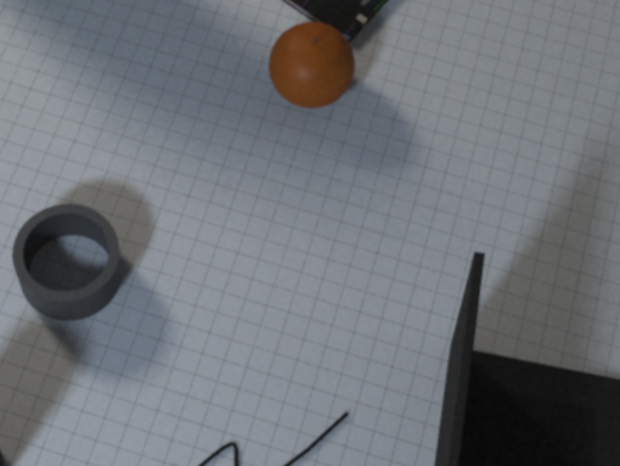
[request] Could you estimate how far the spot at pixel (65, 444) is from the camera, in cm?
[reply] Estimated at 107.0 centimetres.
[request] If you stretched a string from the spot at pixel (65, 444) straight to the spot at pixel (317, 95), how long would it be, in cm?
[reply] Just about 39.8 centimetres.
[request] Range to the spot at pixel (317, 95), in cm?
[reply] The depth is 118.0 centimetres.
[request] How far away from the viewer does the spot at pixel (74, 382) sit, in cm?
[reply] Depth: 109.3 centimetres.
[request] Is the spot at pixel (251, 239) less than 50 centimetres from the camera? Yes or no?
[reply] no
[request] What is the distance between the camera and the spot at pixel (293, 331), in cm?
[reply] Roughly 113.1 centimetres from the viewpoint.
